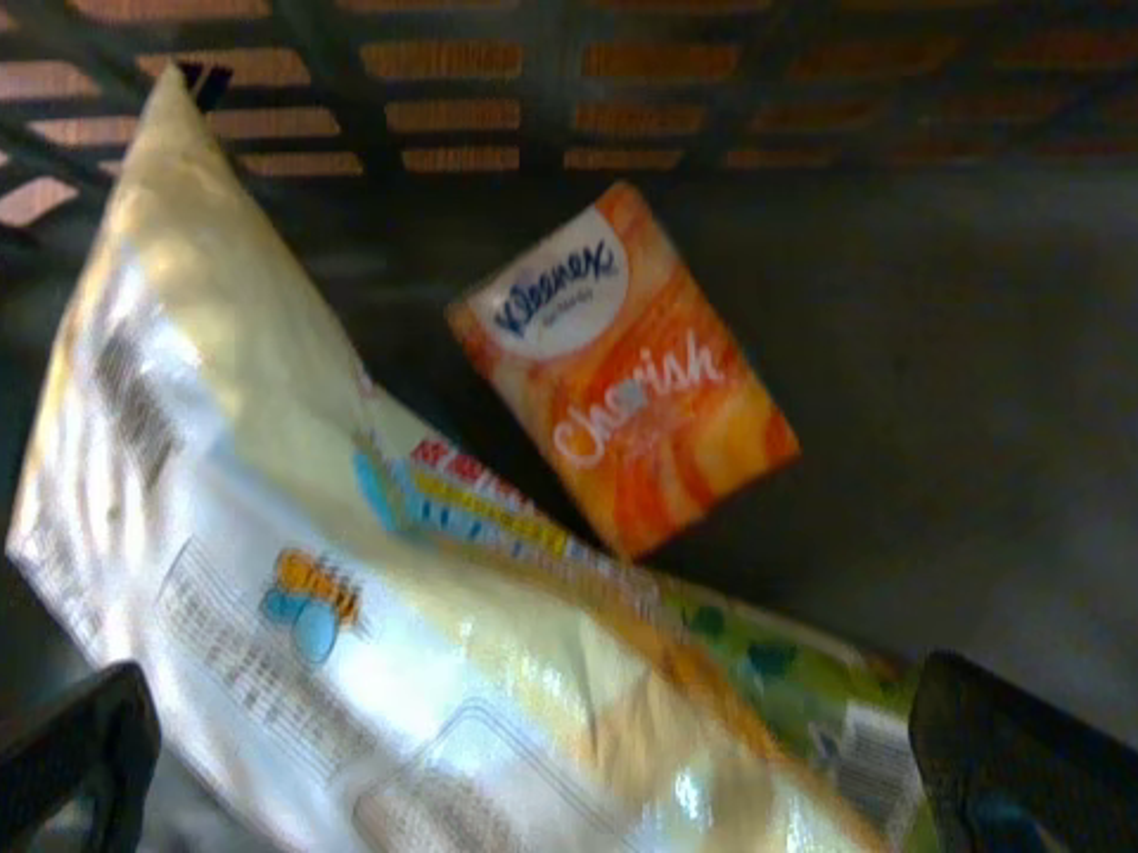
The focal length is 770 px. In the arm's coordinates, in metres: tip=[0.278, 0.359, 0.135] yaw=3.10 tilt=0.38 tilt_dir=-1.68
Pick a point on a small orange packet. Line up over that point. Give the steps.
Small orange packet: pixel (598, 342)
Where the gripper would land: (532, 645)
Offset right in the image ≈ 0.015 m
Offset up in the image ≈ 0.048 m
Image right, in the arm's axes = (cos(yaw), sin(yaw)) = (cos(3.10), sin(3.10)) = (-0.999, 0.042)
Image up, in the arm's axes = (-sin(yaw), cos(yaw)) = (-0.042, -0.999)
Move = offset right × image right + offset up × image up = 0.015 × (-0.999, 0.042) + 0.048 × (-0.042, -0.999) = (-0.017, -0.047) m
Goal = tip + move = (0.278, 0.359) + (-0.017, -0.047) = (0.261, 0.312) m
Length of the move = √((-0.017)² + (-0.047)²) = 0.050 m
Lined up before moving (within 0.02 m)? 0.050 ≥ 0.02, so no
